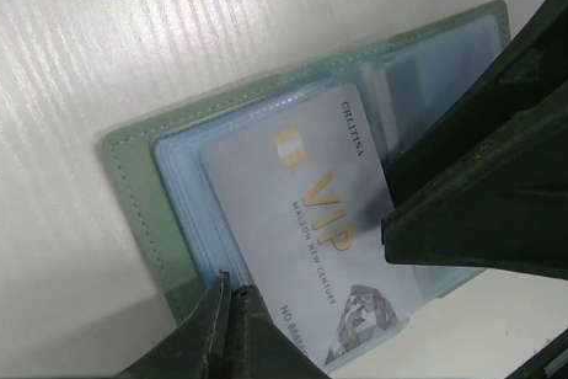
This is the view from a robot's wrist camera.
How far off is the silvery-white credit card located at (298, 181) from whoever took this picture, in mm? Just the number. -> 151
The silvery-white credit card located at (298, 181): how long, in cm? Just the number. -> 8.6
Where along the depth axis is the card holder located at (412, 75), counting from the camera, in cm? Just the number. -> 16.5
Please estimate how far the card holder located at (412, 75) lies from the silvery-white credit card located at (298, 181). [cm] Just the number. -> 5.7
